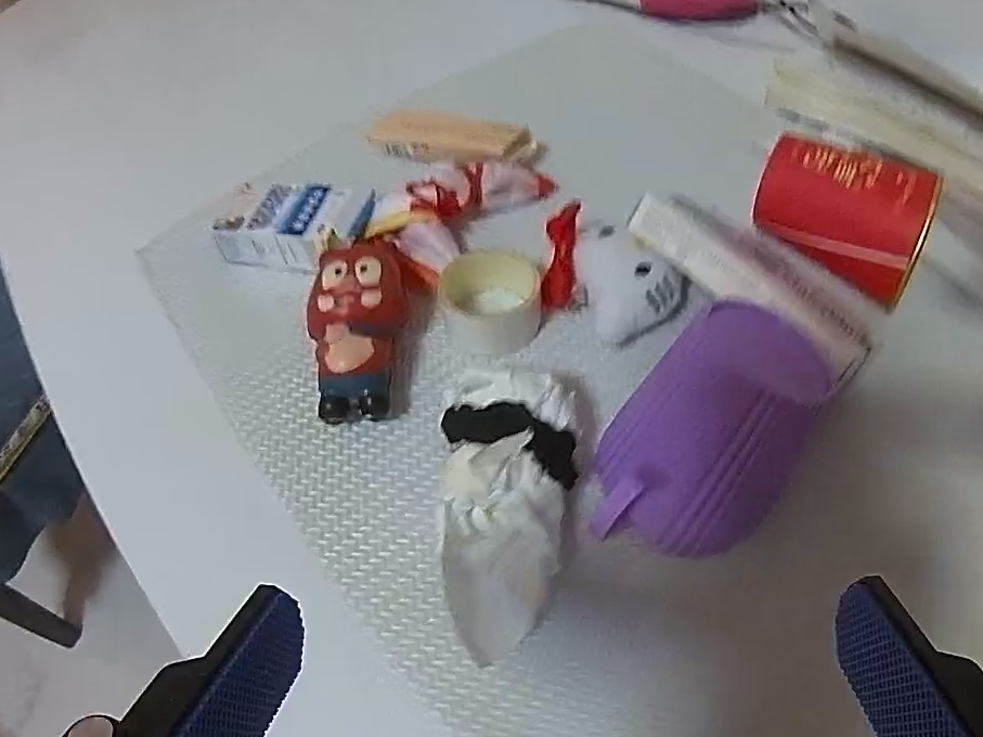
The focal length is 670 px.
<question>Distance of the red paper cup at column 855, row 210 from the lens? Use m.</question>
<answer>0.263 m</answer>
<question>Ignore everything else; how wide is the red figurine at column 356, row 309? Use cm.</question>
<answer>3.6 cm</answer>
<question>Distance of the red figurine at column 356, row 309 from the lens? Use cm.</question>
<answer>24.5 cm</answer>
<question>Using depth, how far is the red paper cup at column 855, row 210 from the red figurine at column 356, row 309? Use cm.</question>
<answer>21.4 cm</answer>
